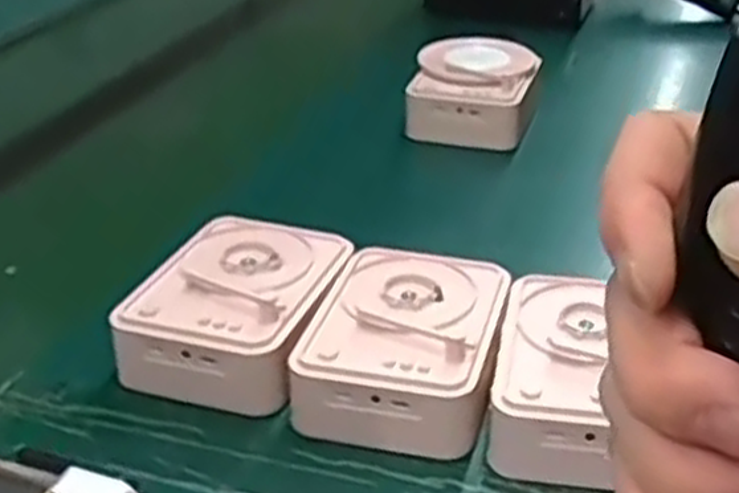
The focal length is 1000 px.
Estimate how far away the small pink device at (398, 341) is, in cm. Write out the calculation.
Edges: (290, 352), (490, 388)
Physical size ≈ 11.2 cm
Apparent size = √((490 − 290)² + (388 − 352)²) = 203 px
Depth = focal length × physical size ÷ apparent size = 1000 × 11.2 ÷ 203 = 55.2 cm
